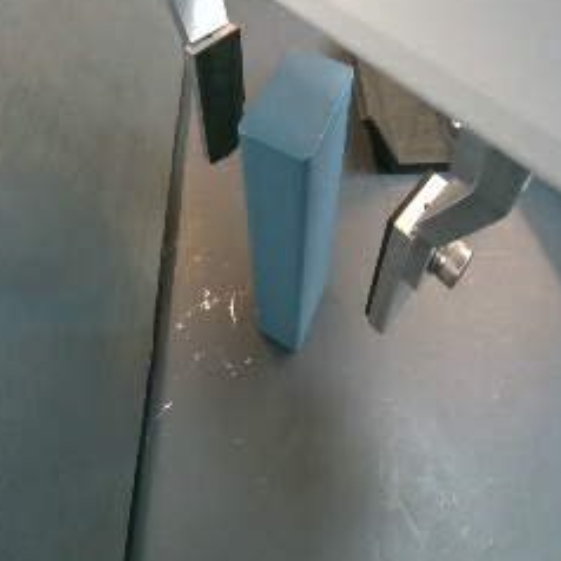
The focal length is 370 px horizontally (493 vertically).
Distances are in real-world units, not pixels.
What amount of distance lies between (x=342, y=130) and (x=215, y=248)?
0.109 meters

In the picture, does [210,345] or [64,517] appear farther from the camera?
[210,345]

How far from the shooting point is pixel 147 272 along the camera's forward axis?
19.8 centimetres

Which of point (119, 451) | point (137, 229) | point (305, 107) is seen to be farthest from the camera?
point (137, 229)

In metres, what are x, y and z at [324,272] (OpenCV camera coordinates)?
(0.023, -0.003, 0.196)

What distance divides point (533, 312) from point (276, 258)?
153mm

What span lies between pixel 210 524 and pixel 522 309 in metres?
0.184

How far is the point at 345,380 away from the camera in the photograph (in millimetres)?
188

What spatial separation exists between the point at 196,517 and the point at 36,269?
10.7cm

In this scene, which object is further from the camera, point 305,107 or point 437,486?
point 437,486

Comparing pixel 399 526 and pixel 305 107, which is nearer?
pixel 305 107

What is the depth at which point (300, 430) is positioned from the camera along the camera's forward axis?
177 mm

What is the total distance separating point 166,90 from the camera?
25.9 centimetres

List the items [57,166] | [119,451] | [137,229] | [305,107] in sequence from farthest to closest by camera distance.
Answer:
[137,229]
[57,166]
[119,451]
[305,107]

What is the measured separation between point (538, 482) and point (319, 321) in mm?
115

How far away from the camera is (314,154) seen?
0.113 m

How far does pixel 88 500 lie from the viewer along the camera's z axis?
144mm

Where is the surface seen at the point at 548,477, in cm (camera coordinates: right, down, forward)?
(12.3, 6.8, 16.7)

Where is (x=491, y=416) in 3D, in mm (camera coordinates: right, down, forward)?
(104, 50, 179)

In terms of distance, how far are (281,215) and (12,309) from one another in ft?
0.367

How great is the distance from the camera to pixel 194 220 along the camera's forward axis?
0.233 meters

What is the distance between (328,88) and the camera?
125 mm

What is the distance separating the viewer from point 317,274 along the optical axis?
0.176 meters
